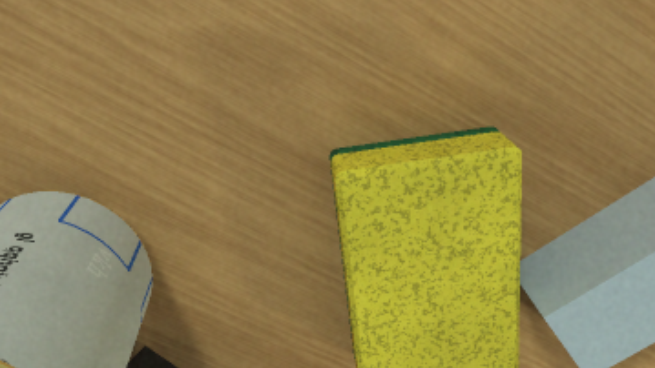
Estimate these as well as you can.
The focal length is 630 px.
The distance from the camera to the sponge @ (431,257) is 0.237 m.
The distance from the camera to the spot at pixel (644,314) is 0.241 m.
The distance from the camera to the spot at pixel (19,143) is 0.238 m.
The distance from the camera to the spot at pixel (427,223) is 0.232 m.
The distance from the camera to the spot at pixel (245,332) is 0.277 m.
